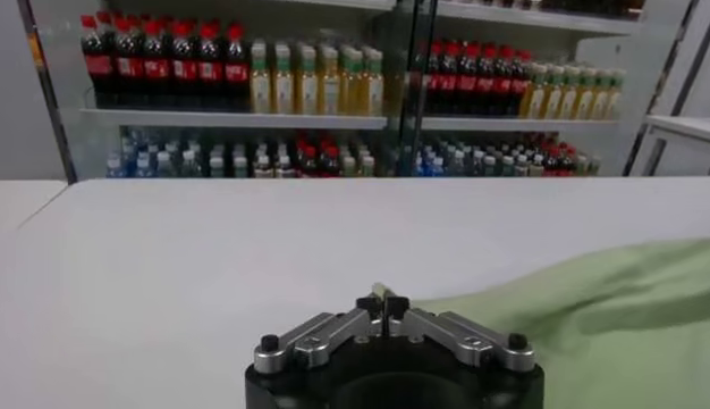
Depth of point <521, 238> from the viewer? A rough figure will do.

Its depth is about 43cm.

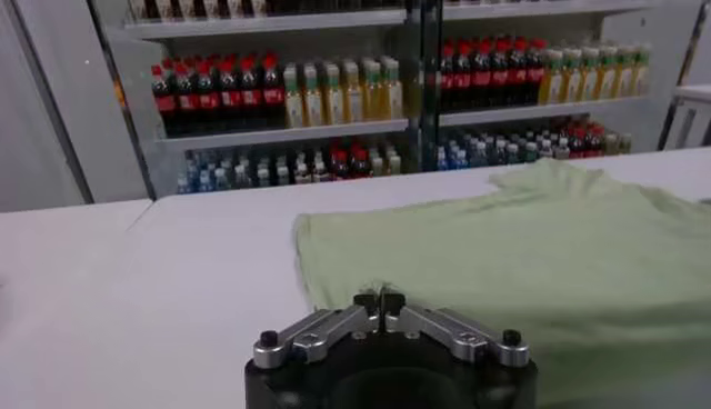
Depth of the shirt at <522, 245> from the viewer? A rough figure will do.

Its depth is about 46cm.

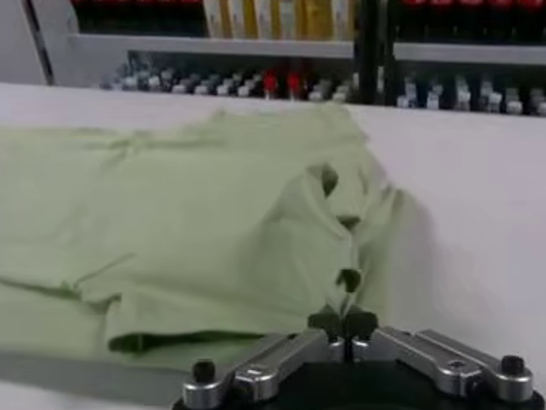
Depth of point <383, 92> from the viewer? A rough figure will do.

Its depth is about 125cm.

